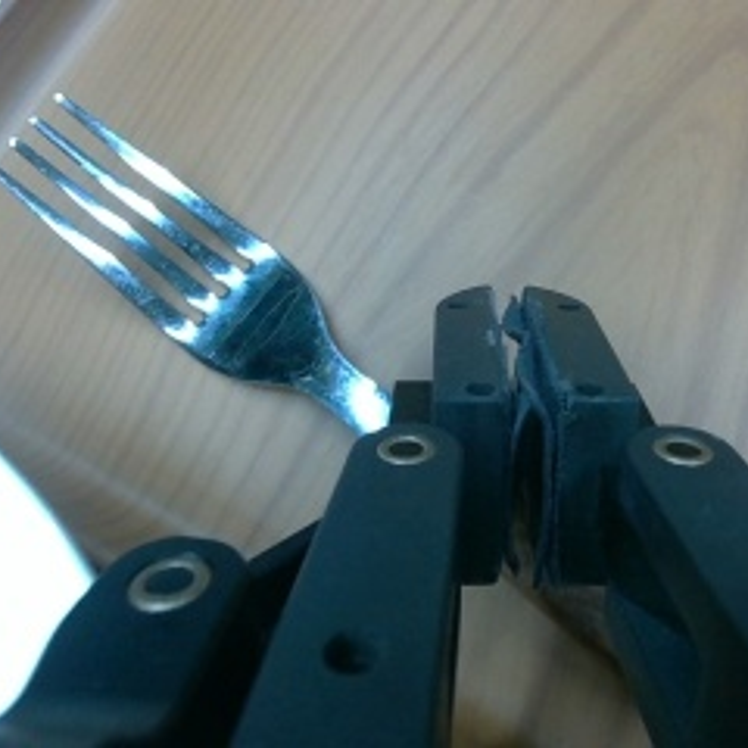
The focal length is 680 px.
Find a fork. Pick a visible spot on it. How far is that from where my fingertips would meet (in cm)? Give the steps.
Where the fingertips would meet: at (491, 345), depth ≈ 10.8 cm
Fork: at (247, 322), depth ≈ 12.3 cm
Ahead = object depth − fingertip depth = 12.3 − 10.8 = 1.5 cm
Right of the fingertips ≈ -4.4 cm
Down from the fingertips ≈ -0.5 cm
Distance = √(ahead² + right² + down²) = √(1.5² + (-4.4)² + (-0.5)²) = 4.7 cm
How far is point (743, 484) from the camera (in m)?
0.069
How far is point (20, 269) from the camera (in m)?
0.135
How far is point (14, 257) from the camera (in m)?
0.136
